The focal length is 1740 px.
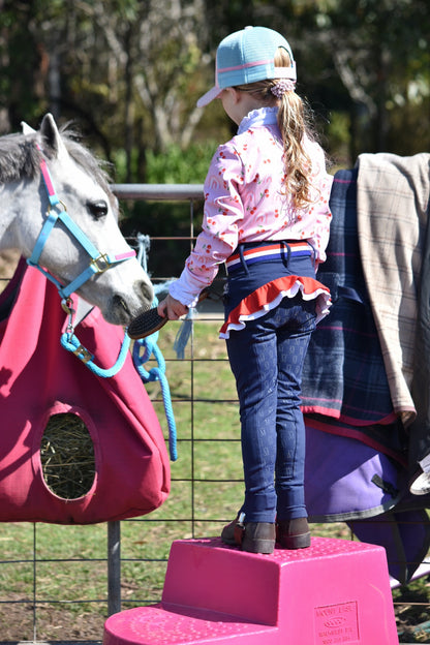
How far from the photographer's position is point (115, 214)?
6.48 metres

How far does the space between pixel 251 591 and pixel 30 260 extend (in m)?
1.65

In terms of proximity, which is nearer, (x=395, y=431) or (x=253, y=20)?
(x=395, y=431)

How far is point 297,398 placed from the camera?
18.6 ft

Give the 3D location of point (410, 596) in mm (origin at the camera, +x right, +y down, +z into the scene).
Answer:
(896, 1255, 7957)

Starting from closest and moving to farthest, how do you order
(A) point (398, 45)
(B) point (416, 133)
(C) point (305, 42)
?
1. (A) point (398, 45)
2. (C) point (305, 42)
3. (B) point (416, 133)

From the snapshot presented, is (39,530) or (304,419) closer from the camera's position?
(304,419)

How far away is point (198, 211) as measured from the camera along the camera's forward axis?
100 ft

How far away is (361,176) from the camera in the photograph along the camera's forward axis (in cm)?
663

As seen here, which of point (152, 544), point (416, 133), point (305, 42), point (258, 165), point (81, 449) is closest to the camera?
point (258, 165)

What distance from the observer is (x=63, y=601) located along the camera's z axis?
7535 mm

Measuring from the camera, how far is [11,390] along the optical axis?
6187 mm

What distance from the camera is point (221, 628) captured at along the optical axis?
5.09 m

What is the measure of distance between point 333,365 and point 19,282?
1223mm

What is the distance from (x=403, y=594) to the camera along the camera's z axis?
8.02m

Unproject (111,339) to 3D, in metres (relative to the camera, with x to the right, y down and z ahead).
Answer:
(-0.38, 0.06, 6.40)

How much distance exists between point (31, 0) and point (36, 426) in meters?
21.3

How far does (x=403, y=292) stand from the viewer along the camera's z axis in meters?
6.40

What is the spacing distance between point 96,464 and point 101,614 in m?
1.67

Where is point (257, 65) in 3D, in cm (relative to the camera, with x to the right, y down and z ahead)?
(13, -79, 536)

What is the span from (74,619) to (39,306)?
170cm

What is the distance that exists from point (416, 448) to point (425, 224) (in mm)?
869

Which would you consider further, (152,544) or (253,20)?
(253,20)
